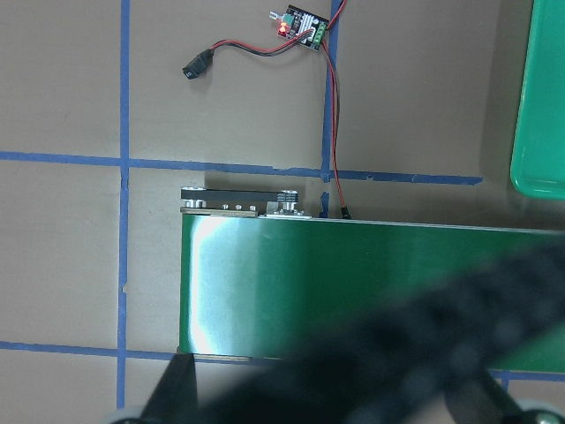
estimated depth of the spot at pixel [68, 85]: 19 in
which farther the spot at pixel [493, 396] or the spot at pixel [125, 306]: the spot at pixel [125, 306]
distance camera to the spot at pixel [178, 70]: 19 in
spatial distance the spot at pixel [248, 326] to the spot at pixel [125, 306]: 7 in
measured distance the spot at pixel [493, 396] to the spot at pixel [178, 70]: 18 in
